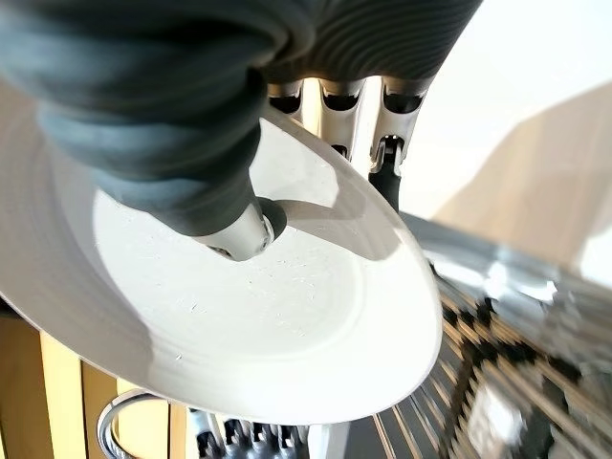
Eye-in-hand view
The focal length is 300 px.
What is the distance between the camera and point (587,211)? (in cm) approximately 27 cm
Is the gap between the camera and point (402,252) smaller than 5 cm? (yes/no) no
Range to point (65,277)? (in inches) approximately 7 in
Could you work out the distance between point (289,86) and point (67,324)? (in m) approximately 0.19 m
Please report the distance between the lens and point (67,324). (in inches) approximately 7 in
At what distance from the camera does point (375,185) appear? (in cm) approximately 13 cm
